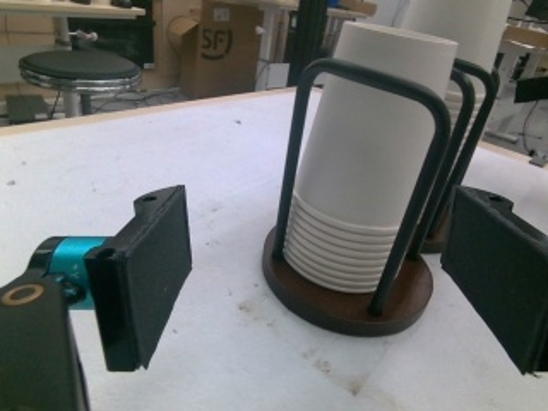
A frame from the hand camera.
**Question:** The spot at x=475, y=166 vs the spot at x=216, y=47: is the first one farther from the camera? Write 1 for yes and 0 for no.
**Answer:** 0

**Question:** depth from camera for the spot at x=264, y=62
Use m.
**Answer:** 2.229 metres

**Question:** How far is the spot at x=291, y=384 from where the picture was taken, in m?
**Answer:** 0.169 metres

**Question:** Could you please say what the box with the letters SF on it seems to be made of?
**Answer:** Cardboard

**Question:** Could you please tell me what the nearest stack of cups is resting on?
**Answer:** A round base with metal bars

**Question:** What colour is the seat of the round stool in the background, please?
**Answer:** The seat of the stool is black.

